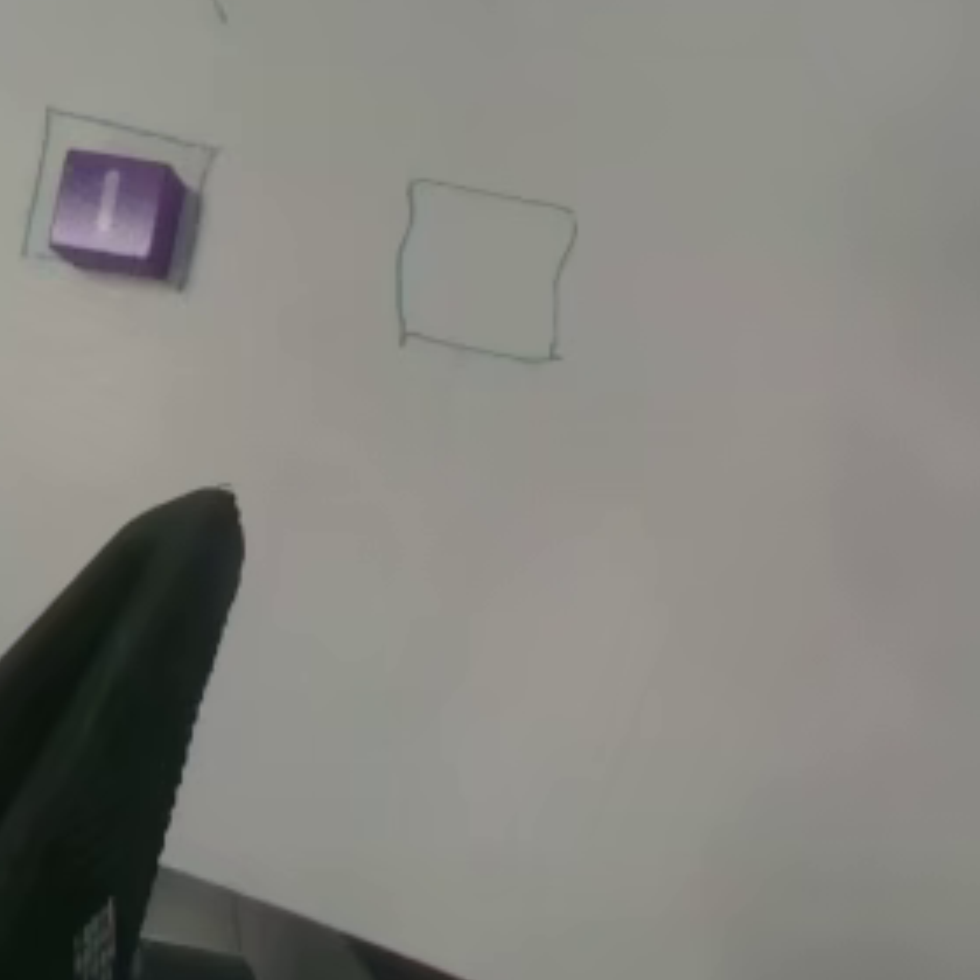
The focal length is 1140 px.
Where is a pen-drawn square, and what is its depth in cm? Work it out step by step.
Location: (488, 243)
Opposite edges: (402, 258), (557, 284)
Apparent size = √((557 - 402)² + (284 - 258)²) = 157 px
Real size ≈ 4.7 cm
Depth = focal length × real size / apparent size = 1140 × 4.7 / 157 = 34.1 cm
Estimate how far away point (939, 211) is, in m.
0.34
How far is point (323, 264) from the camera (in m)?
0.34
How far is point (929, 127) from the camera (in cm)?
34.0
